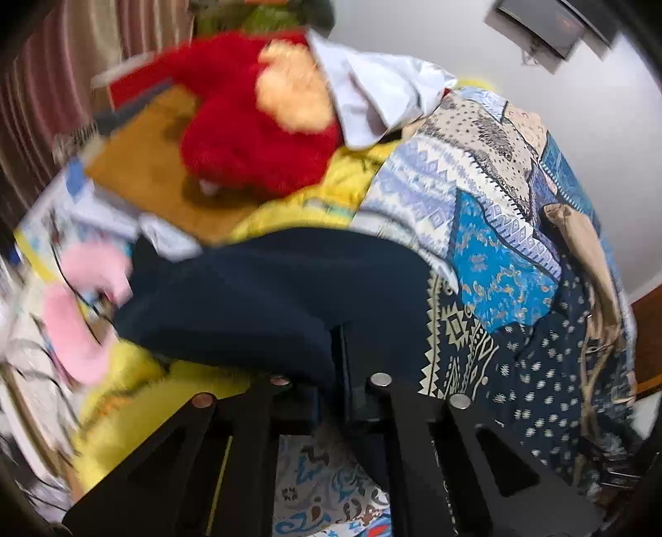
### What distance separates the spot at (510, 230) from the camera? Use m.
The spot at (510, 230) sits 0.272 m from the camera.

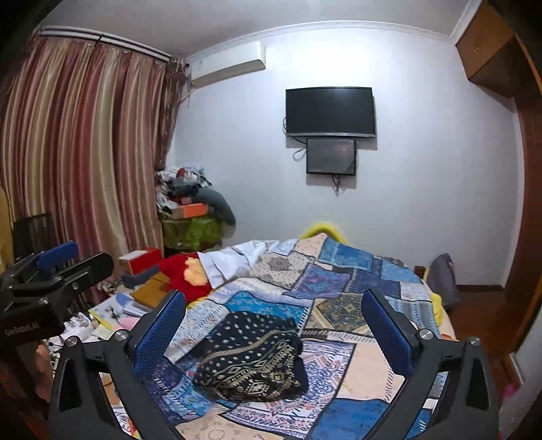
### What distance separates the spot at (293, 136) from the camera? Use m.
The spot at (293, 136) sits 1.672 m from the camera.

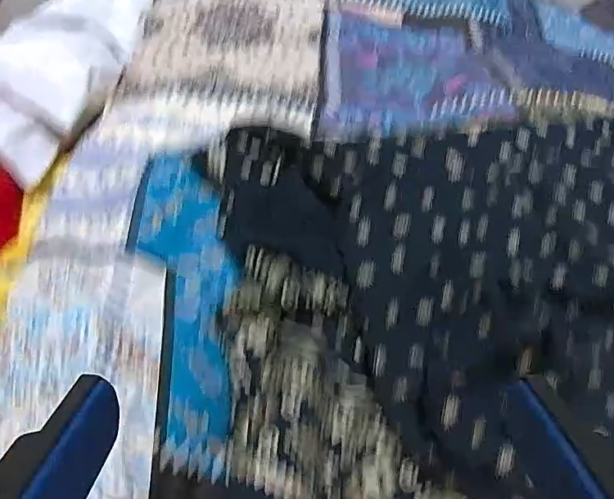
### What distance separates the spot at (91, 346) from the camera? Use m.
The spot at (91, 346) sits 0.275 m from the camera.

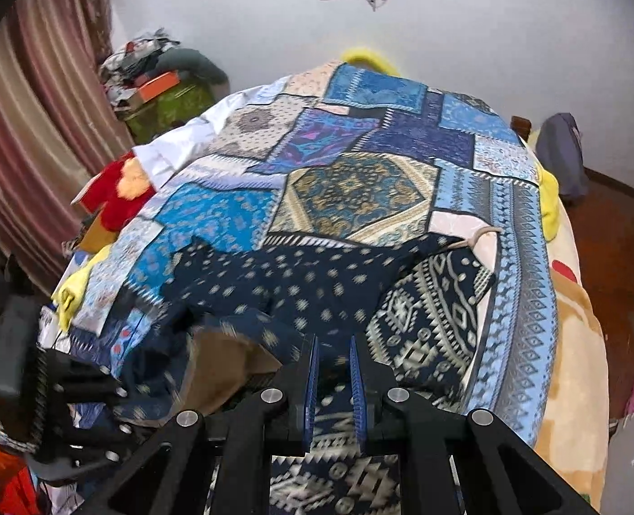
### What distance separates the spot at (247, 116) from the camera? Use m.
The spot at (247, 116) sits 0.663 m from the camera.

